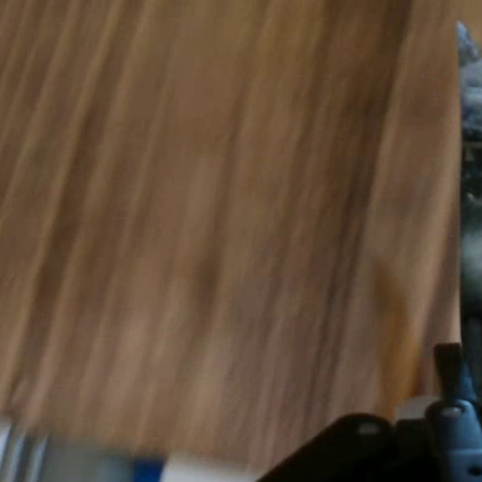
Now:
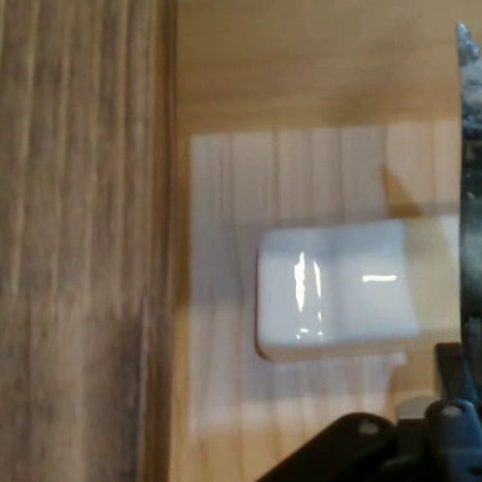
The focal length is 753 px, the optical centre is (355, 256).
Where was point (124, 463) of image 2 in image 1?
hidden
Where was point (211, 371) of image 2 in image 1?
hidden
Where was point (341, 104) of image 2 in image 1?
out of view
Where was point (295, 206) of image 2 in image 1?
out of view
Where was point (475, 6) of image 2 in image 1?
out of view
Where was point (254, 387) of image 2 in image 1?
out of view
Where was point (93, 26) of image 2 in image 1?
out of view
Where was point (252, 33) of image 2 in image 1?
out of view
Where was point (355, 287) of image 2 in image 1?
out of view
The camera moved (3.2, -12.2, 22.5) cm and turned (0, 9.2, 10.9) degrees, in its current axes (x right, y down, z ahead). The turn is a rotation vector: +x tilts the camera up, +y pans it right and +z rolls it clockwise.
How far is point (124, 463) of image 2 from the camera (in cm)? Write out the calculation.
Match in image 1: hidden, so can't triangulate
Estimated depth ≈ 14.8 cm
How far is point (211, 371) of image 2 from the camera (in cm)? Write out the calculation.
Match in image 1: hidden, so can't triangulate
Estimated depth ≈ 26.3 cm
